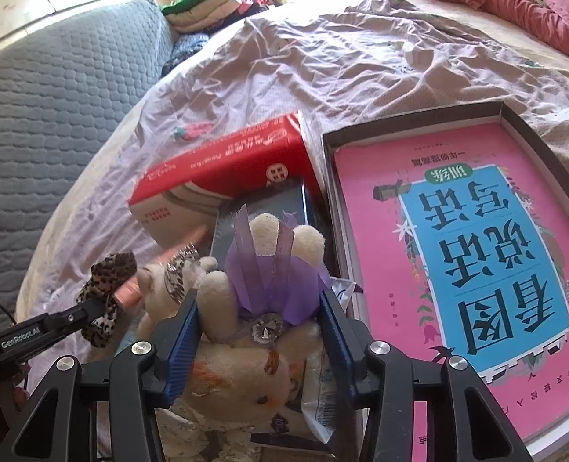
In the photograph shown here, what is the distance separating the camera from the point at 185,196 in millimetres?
215

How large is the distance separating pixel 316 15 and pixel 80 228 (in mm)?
872

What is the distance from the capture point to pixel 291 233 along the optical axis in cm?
10.4

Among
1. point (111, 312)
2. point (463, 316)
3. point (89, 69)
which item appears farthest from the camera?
point (89, 69)

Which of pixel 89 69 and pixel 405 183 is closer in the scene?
pixel 405 183

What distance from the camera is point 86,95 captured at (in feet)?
2.146

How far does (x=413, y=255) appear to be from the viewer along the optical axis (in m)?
0.184

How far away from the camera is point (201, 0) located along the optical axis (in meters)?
1.213

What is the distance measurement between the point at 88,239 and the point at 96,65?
832mm

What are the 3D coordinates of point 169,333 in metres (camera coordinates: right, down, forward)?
(-0.039, 0.035, 0.082)

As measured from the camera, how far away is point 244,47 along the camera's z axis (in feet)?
1.734

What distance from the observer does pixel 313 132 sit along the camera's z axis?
0.324 metres

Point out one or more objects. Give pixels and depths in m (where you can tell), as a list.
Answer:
- plush bear (251, 311): 0.100 m
- dark shallow box (533, 135)

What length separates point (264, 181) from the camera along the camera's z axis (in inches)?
8.03

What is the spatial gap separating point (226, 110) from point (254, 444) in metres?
0.488

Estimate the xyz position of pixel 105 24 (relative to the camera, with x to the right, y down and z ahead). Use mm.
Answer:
(-793, -947, 760)

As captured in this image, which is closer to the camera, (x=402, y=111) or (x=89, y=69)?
(x=402, y=111)

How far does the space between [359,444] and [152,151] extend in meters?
0.525
